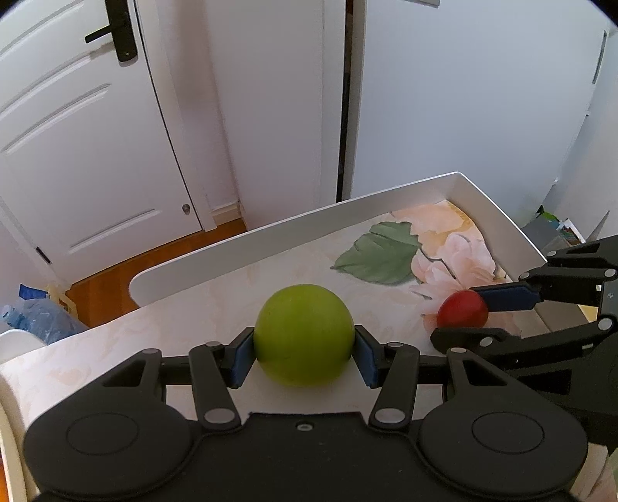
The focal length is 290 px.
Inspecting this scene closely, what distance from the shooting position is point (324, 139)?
233 mm

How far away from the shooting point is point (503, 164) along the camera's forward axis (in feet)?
1.27

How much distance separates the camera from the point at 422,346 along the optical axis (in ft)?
0.54

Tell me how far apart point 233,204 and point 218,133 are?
14.15 inches

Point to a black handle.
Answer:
[116,31]

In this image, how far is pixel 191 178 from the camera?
1.02 metres

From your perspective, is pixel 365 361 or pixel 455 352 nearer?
pixel 455 352

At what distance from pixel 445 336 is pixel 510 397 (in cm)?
9.6

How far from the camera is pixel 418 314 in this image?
0.588 ft

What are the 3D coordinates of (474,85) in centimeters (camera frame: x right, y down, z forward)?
(19.2, -20.7, 23.5)

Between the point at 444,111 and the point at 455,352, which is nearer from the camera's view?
the point at 455,352

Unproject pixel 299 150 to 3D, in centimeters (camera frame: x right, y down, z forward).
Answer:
(-0.6, -12.8, 29.4)

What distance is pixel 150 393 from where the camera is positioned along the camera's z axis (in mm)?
69

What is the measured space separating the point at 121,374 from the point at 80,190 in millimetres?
1117

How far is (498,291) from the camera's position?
14.7cm

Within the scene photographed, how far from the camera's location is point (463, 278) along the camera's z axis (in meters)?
0.19

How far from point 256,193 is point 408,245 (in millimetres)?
555

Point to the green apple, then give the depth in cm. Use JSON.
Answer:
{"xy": [304, 334], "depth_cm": 11.8}

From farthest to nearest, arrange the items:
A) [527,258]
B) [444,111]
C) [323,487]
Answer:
[444,111] → [527,258] → [323,487]
